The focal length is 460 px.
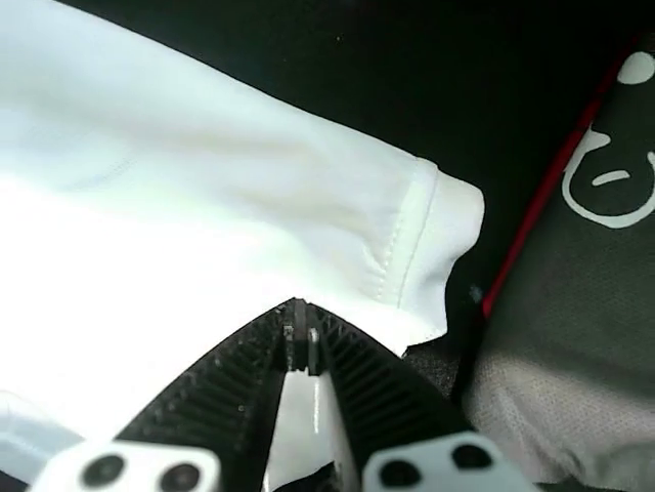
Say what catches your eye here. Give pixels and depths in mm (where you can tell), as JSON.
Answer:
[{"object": "sleeve hem", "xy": [409, 246]}, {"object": "white shirt", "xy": [155, 205], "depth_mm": 159}]

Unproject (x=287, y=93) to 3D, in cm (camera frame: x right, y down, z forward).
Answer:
(-1.4, -5.5, 17.5)

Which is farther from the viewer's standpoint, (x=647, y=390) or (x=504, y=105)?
(x=504, y=105)

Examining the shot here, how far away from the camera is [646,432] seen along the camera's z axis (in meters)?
0.148

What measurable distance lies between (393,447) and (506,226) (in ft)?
0.437

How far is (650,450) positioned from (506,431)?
1.78 inches

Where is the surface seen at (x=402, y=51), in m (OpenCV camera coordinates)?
(0.030, -0.070, 0.174)

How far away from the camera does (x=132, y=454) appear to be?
0.075 metres

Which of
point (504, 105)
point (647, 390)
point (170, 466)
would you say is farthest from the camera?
point (504, 105)

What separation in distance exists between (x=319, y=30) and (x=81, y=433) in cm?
16.8

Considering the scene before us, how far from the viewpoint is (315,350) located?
11.5cm

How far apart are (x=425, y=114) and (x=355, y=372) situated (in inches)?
4.50

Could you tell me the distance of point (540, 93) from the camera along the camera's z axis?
0.179 meters

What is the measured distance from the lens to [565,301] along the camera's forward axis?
16.1 cm

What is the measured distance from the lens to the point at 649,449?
0.498 feet

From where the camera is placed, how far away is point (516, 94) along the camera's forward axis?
179 mm

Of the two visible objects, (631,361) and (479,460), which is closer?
(479,460)

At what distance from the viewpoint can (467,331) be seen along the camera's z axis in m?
0.200
